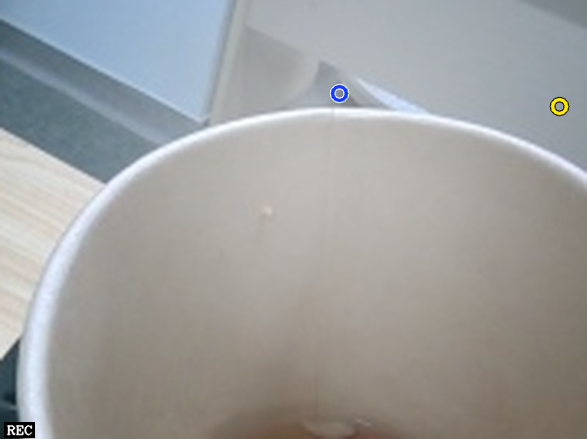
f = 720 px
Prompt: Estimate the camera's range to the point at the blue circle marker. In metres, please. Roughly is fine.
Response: 2.2

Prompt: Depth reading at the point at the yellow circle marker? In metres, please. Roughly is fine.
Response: 1.3

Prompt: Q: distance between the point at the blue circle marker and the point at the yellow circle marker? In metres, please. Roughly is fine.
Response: 0.9

